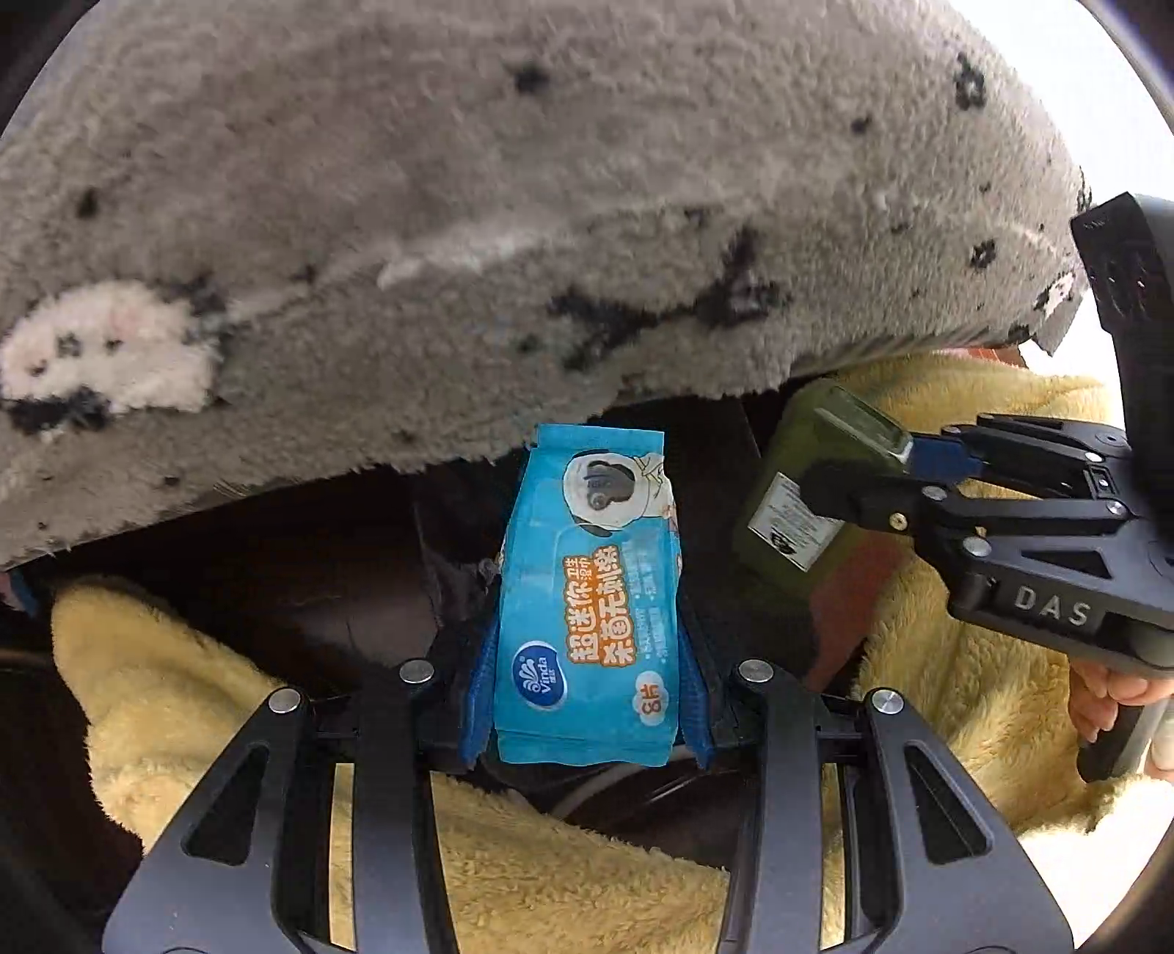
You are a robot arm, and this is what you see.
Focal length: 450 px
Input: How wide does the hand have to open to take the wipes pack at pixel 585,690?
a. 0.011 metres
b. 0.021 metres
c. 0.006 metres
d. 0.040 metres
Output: d
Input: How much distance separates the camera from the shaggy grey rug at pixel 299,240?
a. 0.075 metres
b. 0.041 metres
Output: a
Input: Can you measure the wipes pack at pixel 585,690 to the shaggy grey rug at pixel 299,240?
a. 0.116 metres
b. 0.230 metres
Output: a
